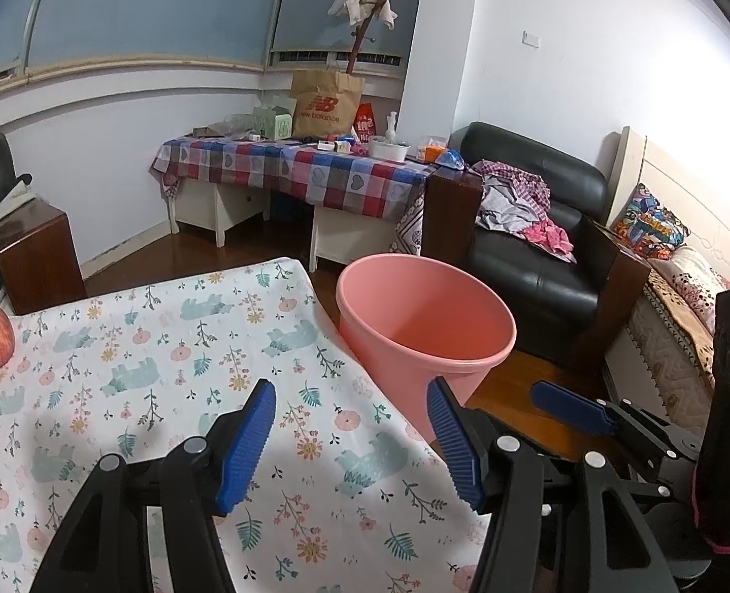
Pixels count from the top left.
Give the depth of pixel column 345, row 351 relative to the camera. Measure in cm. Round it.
Around 31 centimeters.
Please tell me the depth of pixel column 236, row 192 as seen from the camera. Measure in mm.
Around 1415 millimeters.
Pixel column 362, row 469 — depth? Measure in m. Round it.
Around 0.22 meters.
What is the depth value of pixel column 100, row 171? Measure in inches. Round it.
Around 37 inches.
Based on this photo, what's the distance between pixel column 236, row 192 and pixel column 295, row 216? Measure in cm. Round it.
Around 46 centimeters.
